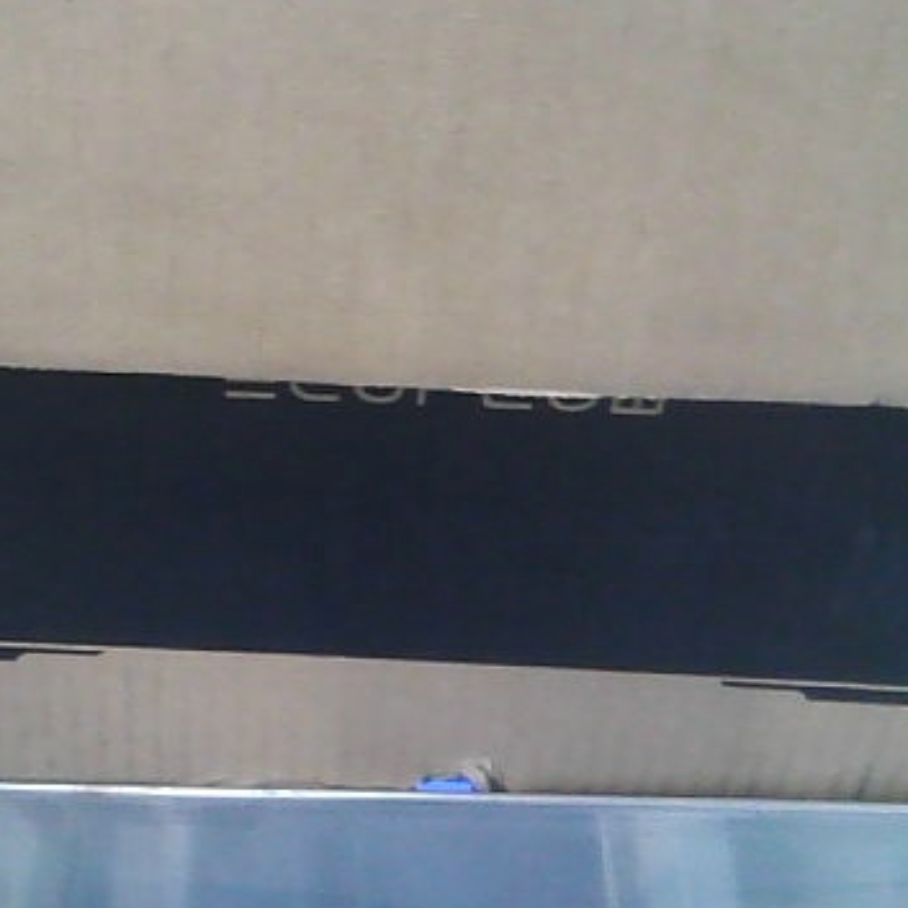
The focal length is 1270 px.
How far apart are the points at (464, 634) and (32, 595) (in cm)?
9.2
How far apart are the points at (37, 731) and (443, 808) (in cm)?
9.5
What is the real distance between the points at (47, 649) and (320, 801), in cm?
7.3
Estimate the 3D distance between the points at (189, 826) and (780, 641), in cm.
14.0
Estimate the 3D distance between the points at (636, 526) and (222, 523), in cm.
8.4
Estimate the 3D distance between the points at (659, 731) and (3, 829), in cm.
15.5
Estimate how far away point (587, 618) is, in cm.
26.8
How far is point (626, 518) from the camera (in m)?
0.25
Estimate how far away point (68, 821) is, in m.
0.30
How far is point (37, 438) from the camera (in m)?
0.25
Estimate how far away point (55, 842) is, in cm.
30.6
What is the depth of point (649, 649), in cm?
27.3
